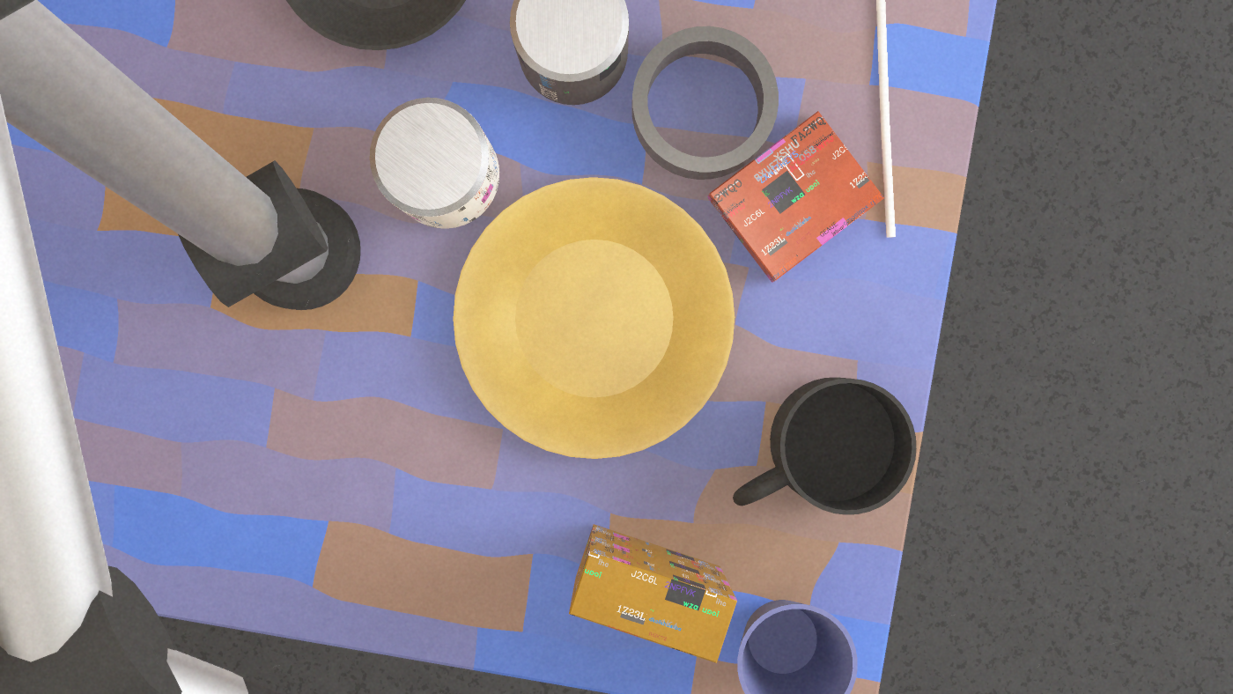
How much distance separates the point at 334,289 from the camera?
1.177 meters

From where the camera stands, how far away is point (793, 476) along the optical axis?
3.955 feet

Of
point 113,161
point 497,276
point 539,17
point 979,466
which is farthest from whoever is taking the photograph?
point 979,466

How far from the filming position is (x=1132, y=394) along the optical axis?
186.8cm

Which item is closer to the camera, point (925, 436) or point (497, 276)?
point (497, 276)

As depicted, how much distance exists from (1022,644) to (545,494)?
0.836m

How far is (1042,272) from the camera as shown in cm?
186.9

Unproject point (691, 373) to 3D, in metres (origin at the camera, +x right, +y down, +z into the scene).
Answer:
(0.051, 0.018, 1.197)

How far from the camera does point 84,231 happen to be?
1211mm

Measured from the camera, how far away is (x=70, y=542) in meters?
0.674

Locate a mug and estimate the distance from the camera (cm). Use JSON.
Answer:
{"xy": [838, 447], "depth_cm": 120.5}

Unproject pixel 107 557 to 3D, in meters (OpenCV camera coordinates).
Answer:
(-0.345, 0.143, 1.209)

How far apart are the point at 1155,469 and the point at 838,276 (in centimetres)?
79.6

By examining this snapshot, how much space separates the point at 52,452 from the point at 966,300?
52.75 inches

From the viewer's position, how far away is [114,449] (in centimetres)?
121.0

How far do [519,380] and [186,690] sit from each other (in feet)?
1.670

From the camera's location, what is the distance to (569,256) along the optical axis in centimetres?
120.6

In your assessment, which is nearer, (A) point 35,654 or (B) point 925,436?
(A) point 35,654
